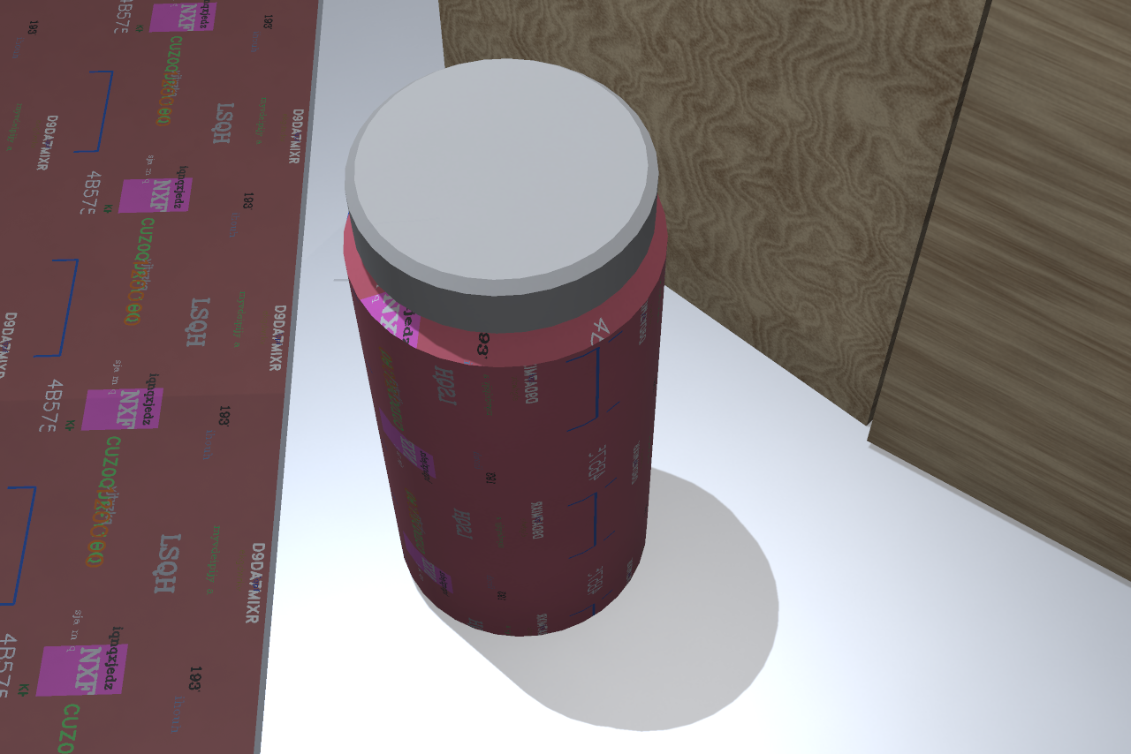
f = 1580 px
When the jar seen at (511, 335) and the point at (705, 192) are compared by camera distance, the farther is the point at (705, 192).
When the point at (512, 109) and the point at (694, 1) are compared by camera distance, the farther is the point at (694, 1).
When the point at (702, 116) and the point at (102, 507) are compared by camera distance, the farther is the point at (102, 507).
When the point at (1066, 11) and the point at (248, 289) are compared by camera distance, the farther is the point at (248, 289).
